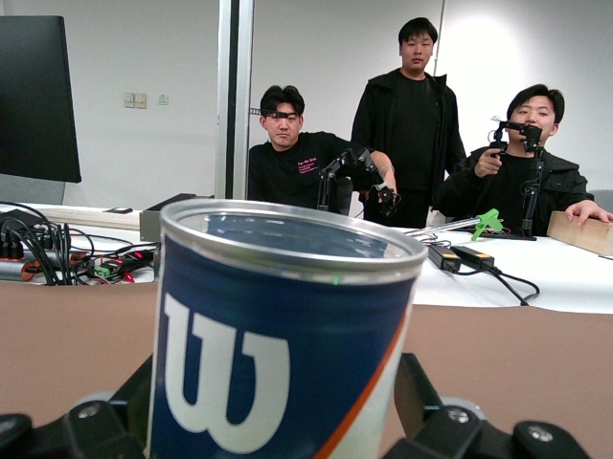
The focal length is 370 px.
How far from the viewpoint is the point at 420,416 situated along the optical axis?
117mm

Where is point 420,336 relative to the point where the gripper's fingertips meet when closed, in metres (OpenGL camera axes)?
(0.157, -0.074, -0.328)

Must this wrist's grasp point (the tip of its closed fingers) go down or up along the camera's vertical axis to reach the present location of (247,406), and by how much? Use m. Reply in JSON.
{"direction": "up", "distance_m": 0.020}

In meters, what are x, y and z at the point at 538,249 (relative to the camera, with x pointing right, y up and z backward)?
(0.674, -0.045, -1.082)

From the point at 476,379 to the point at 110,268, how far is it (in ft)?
1.848

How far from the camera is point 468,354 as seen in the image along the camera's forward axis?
0.454 m

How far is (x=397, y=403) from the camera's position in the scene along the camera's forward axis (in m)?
0.145

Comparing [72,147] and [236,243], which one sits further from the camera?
[72,147]

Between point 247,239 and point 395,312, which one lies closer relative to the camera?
point 395,312

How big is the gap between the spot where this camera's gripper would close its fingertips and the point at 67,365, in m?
0.320

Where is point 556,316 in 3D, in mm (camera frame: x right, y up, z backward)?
(397, -133, -591)

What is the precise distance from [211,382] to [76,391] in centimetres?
32.6

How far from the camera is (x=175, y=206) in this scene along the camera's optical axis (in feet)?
0.393

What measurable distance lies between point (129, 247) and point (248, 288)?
79.7 cm

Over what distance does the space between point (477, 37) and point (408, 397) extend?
11.511ft

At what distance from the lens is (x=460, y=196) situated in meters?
1.458

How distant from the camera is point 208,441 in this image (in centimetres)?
9.4

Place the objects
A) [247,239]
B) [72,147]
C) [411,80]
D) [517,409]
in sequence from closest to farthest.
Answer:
[247,239] → [517,409] → [72,147] → [411,80]

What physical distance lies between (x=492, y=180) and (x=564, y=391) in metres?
1.125

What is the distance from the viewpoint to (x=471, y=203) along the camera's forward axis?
4.756 ft

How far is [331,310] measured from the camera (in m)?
0.088

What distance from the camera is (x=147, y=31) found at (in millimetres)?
2925

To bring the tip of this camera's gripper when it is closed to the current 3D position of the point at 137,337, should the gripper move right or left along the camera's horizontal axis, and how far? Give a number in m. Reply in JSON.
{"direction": "left", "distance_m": 0.192}

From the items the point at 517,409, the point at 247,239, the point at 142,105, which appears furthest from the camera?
the point at 142,105

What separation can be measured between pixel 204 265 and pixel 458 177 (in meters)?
1.517

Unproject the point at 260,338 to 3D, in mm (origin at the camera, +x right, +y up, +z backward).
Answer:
(-12, -25, -88)

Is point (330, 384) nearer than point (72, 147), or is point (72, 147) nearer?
point (330, 384)
